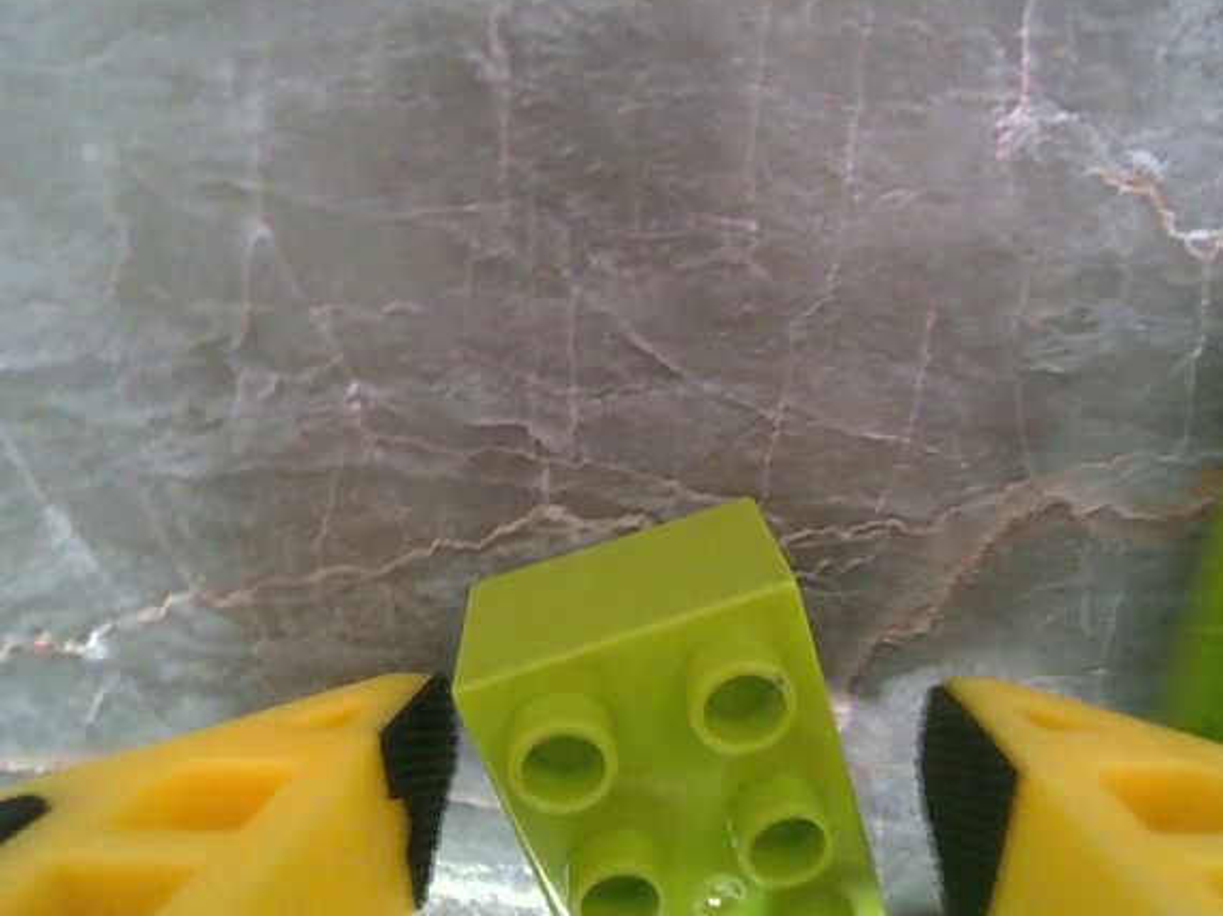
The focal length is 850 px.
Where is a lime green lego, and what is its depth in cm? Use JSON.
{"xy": [642, 638], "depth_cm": 7.3}
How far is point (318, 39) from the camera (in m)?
0.073
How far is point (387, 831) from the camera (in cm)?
7.7
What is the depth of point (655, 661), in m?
0.074
